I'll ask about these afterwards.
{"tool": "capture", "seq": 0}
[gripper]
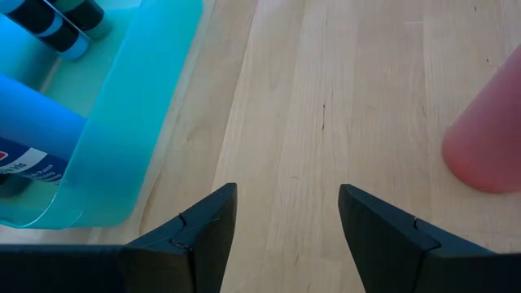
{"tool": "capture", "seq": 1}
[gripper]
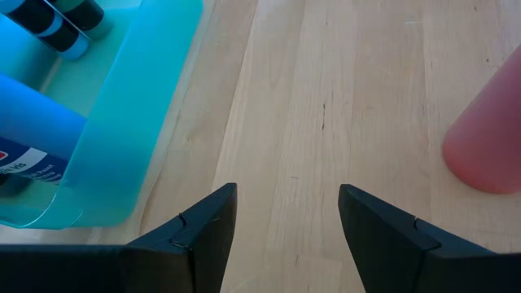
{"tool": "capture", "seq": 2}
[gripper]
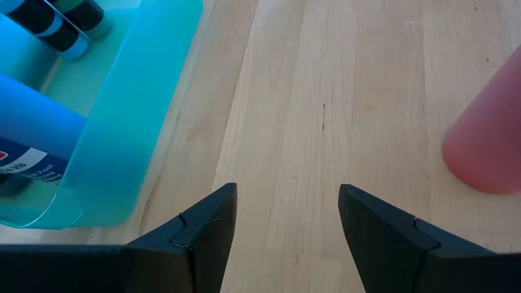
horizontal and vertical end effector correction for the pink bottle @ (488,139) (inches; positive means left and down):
[-3.6, -0.8]
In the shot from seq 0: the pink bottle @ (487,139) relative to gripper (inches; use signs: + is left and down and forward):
[-3.7, -0.7, 0.7]
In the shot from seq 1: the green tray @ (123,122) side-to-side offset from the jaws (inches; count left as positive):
4.2
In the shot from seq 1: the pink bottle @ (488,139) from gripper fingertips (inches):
3.8
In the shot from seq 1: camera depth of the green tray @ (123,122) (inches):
7.0
